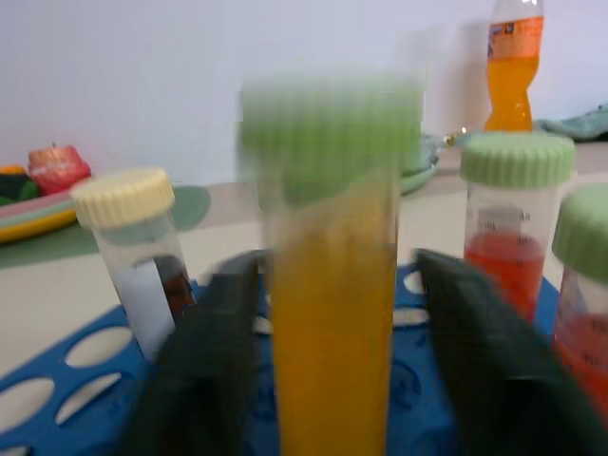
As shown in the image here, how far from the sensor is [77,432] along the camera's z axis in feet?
0.42

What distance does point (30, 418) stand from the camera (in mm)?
134

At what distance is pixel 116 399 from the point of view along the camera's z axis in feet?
0.46

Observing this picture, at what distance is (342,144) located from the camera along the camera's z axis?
0.07 m

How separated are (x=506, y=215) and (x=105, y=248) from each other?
5.48 inches

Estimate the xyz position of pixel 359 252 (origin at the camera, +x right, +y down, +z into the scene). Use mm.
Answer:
(12, 5, 79)

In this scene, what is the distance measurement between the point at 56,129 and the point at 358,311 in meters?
0.58

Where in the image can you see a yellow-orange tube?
(333,323)

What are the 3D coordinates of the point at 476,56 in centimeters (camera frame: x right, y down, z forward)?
(25.1, -25.4, 54.3)

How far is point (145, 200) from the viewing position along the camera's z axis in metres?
0.14

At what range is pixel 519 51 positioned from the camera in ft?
1.52

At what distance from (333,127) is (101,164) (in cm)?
56.6

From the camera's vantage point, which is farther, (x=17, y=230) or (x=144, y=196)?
(x=17, y=230)

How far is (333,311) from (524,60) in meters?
0.52

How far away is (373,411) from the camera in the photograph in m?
0.10

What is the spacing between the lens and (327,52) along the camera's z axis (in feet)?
1.70

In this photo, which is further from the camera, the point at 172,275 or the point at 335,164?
the point at 172,275
